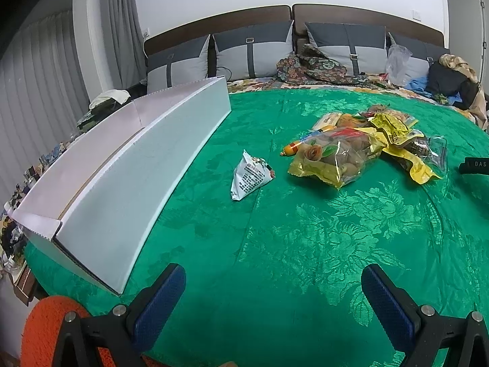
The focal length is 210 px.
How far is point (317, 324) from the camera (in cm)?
13.8
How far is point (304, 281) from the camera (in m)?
0.166
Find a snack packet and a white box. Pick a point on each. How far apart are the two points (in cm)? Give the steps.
Snack packet: pixel (253, 173), depth ~ 24.0 cm
White box: pixel (107, 191), depth ~ 15.0 cm
Offset across the image ~ 13.5 cm
Depth offset = 24.0 - 15.0 = 9.0 cm
Distance = sqrt(offset across the image**2 + depth offset**2) = sqrt(13.5**2 + 9.0**2) = 16.2 cm
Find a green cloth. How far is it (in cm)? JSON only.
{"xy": [272, 300], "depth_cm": 15.7}
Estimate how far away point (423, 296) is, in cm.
13.5
